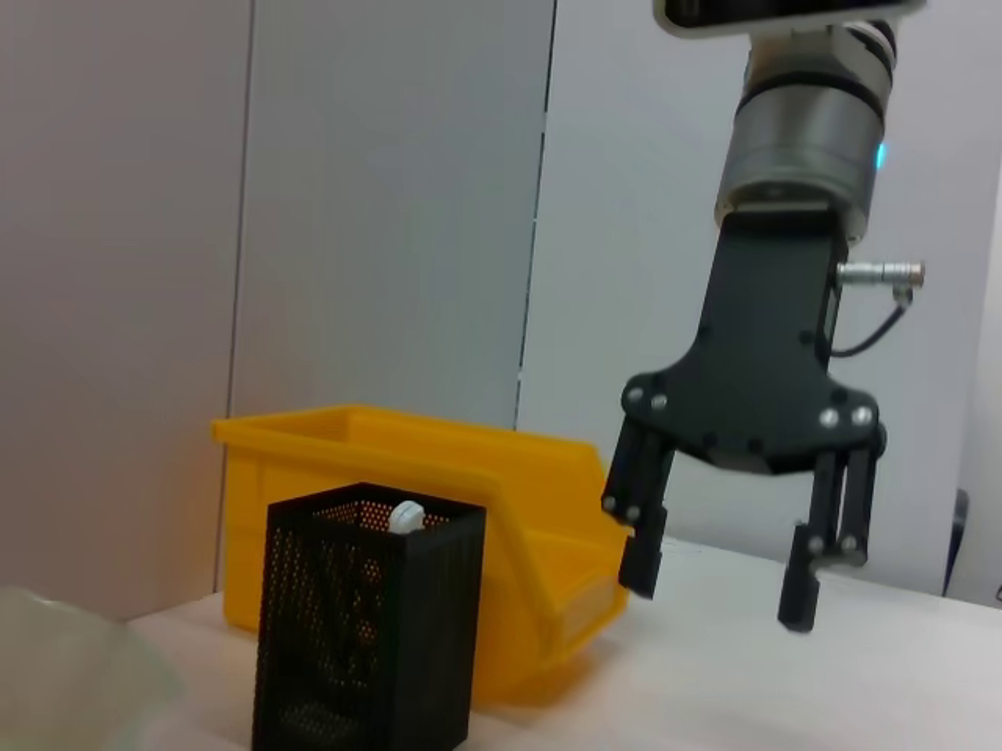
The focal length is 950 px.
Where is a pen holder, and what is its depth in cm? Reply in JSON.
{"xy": [368, 618], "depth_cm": 38.7}
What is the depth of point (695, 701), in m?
0.520
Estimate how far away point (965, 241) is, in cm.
79.2
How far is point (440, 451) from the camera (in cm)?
62.1
